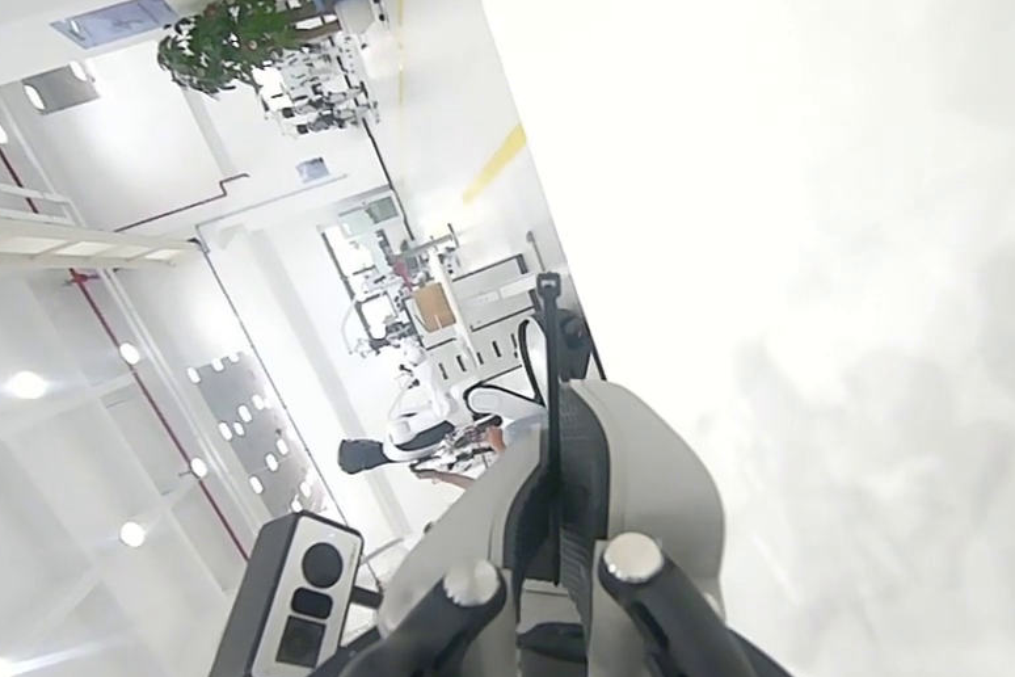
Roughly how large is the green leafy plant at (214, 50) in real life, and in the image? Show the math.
Actual size ≈ 111.7 cm
Edge pixels: (172, 75), (288, 8)
Size in the image = √((288 - 172)² + (75 - 8)²) = 134 px
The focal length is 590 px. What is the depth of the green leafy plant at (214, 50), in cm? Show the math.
Distance from the camera = focal length × actual size / size in the image = 590 × 111.7 / 134 = 491.8 cm
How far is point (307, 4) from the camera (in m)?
4.756
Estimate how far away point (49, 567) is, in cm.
443.7
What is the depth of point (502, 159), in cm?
343.8
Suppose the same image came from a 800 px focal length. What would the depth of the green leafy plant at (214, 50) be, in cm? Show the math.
Distance from the camera = focal length × actual size / size in the image = 800 × 111.7 / 134 = 666.9 cm
